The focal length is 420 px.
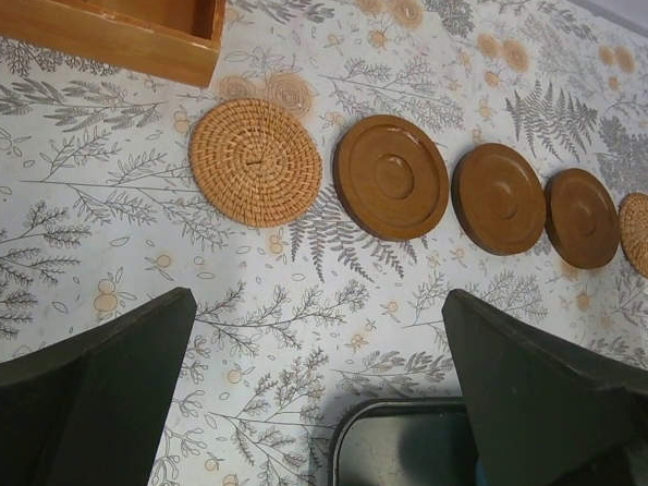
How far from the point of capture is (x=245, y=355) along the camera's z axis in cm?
28.7

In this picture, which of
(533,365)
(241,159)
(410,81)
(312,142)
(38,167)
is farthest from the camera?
(410,81)

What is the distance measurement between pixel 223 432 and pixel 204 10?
296mm

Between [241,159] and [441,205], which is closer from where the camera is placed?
[241,159]

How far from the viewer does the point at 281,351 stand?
298mm

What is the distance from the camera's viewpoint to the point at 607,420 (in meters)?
0.064

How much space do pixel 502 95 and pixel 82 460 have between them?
478 mm

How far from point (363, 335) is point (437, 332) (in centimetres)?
7.0

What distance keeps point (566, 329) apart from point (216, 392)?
1.125 ft

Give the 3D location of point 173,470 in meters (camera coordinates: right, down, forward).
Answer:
(-0.092, 0.139, 0.256)

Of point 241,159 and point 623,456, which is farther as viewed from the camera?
point 241,159

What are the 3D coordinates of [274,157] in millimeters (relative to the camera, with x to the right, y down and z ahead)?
(-37, -64, 319)

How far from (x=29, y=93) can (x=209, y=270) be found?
0.158m

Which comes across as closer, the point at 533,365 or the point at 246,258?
the point at 533,365

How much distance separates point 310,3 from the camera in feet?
1.208

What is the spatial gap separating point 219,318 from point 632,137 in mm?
558

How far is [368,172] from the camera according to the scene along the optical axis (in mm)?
348

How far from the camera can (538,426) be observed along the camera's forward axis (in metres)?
0.085

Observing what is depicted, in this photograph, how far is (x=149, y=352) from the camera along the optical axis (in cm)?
11.4

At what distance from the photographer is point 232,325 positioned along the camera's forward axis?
288mm

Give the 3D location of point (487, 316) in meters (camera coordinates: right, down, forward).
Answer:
(0.044, 0.020, 0.114)

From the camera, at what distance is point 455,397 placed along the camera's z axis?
32.3cm

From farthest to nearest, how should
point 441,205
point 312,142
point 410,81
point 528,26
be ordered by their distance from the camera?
point 528,26 → point 410,81 → point 441,205 → point 312,142
